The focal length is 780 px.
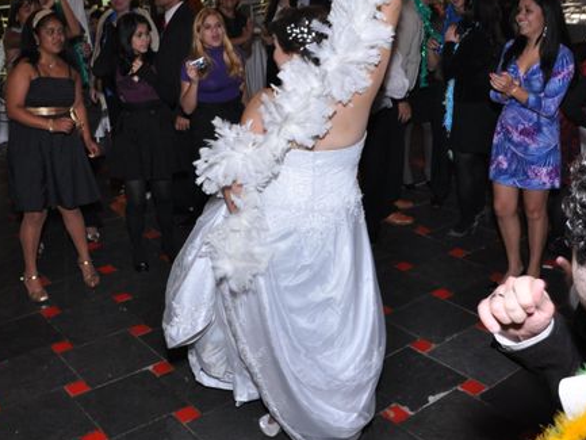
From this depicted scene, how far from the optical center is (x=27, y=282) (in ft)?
14.3

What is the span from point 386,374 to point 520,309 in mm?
2352

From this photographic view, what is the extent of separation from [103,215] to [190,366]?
7.37 ft

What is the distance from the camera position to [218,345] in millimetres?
3352

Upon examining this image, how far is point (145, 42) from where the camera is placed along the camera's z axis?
429 cm

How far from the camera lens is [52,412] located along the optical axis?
11.1 feet

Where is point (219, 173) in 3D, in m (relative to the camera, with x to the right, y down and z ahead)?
(-0.26, -0.16, 2.75)

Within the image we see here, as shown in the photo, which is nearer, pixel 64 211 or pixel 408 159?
pixel 64 211

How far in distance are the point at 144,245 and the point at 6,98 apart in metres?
1.37

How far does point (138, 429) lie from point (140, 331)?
2.78ft

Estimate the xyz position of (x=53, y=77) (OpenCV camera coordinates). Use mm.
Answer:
(-1246, -739, 4008)

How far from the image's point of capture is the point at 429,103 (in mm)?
5469

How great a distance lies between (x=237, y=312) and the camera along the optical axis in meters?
2.97

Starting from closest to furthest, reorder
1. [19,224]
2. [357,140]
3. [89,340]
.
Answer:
[357,140] < [89,340] < [19,224]

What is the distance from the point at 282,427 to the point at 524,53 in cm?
218

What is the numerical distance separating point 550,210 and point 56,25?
10.2 ft

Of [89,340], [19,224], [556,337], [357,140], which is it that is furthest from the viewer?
[19,224]

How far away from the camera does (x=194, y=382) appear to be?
357 centimetres

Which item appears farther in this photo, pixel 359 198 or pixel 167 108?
pixel 167 108

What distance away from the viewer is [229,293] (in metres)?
2.97

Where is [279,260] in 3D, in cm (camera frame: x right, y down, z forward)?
(-5, 15, 284)

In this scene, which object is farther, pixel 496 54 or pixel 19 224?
pixel 19 224

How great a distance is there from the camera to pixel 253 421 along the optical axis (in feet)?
10.7
